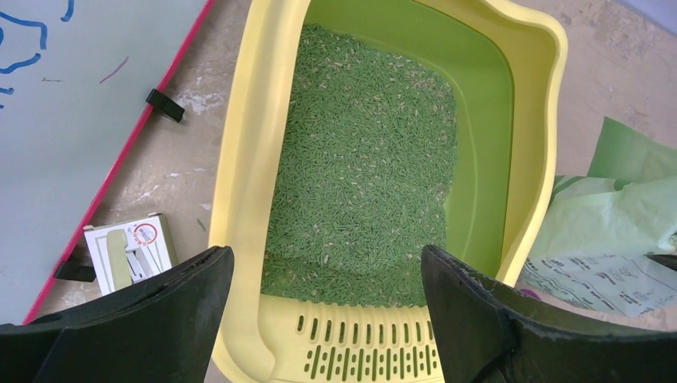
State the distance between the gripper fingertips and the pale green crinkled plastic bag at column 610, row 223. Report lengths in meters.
0.264 m

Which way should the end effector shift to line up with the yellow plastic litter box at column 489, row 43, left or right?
right

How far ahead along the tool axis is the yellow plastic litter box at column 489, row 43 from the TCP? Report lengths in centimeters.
26.4 cm

